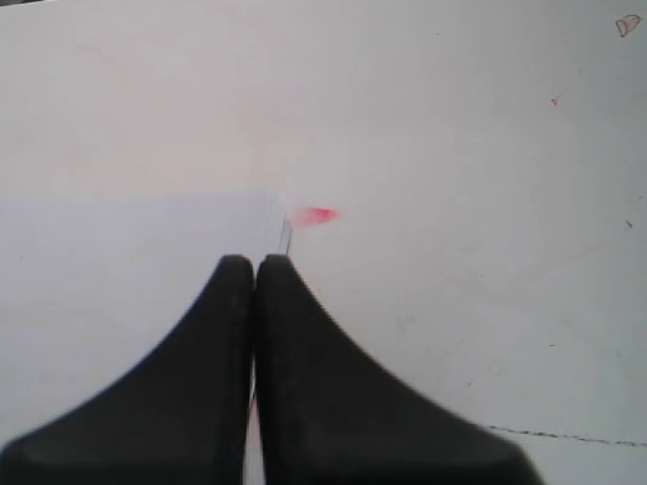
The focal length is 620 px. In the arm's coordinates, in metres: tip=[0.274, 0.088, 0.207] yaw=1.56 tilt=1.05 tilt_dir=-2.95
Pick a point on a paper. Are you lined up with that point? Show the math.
Paper: pixel (19, 304)
Going straight down, the gripper lands: below the image
Error right in the image ≈ -0.248 m
Error up in the image ≈ 0.144 m
Image right, in the arm's axes = (cos(yaw), sin(yaw)) = (cos(1.56), sin(1.56)) = (0.011, 1.000)
Image up, in the arm's axes = (-sin(yaw), cos(yaw)) = (-1.000, 0.011)
Move = error right * image right + error up * image up = -0.248 * (0.011, 1.000) + 0.144 * (-1.000, 0.011) = (-0.147, -0.246) m
Target = tip + move = (0.274, 0.088) + (-0.147, -0.246) = (0.127, -0.158) m
Distance to move = sqrt((-0.147)^2 + (-0.246)^2) = 0.287 m
Lined up (within 0.02 m)? 0.287 >= 0.02, so no
